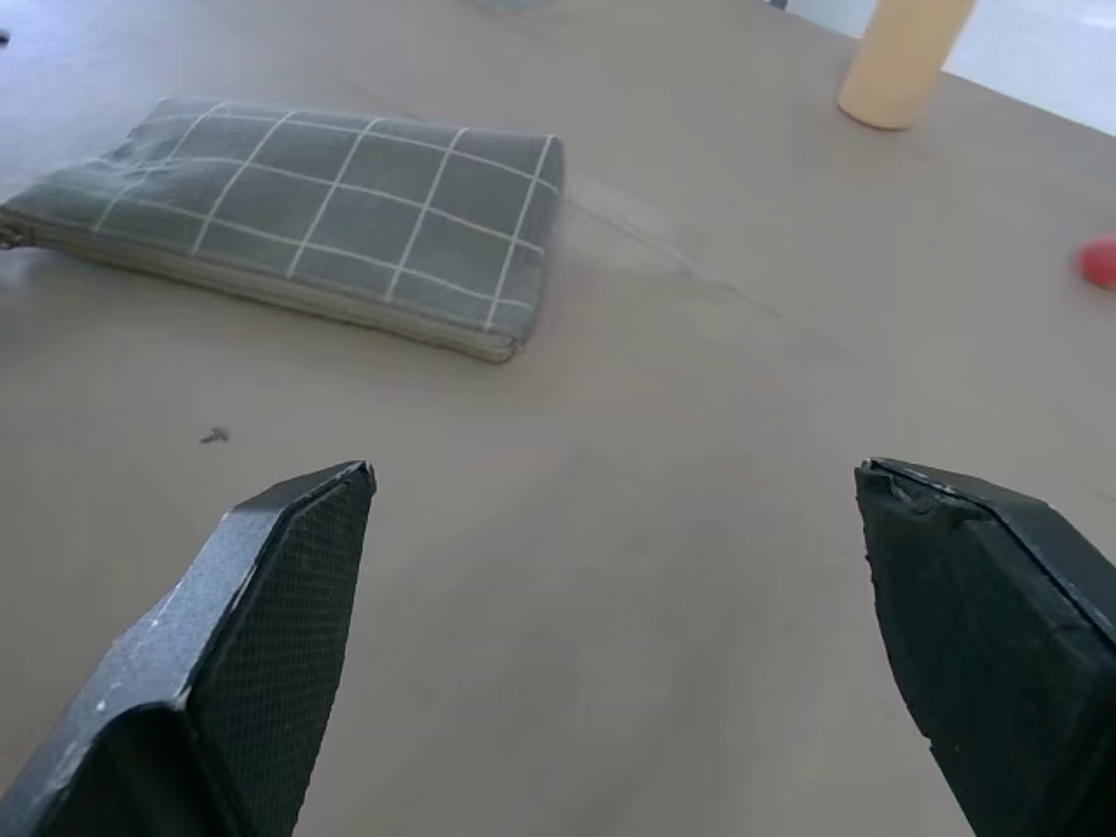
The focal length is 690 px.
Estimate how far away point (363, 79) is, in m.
0.440
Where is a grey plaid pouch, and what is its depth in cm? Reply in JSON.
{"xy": [396, 225], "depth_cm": 29.7}
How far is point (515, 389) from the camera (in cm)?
27.5
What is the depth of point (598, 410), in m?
0.271
